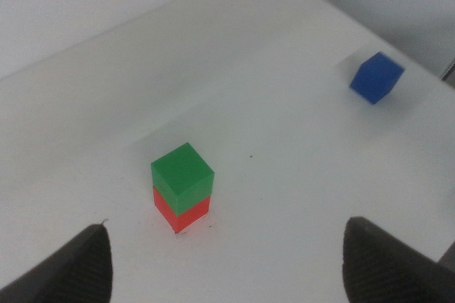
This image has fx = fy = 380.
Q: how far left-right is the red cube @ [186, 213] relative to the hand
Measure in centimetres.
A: Maybe 3.6 cm left.
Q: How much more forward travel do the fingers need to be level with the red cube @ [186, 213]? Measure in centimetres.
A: Something like 28.7 cm.
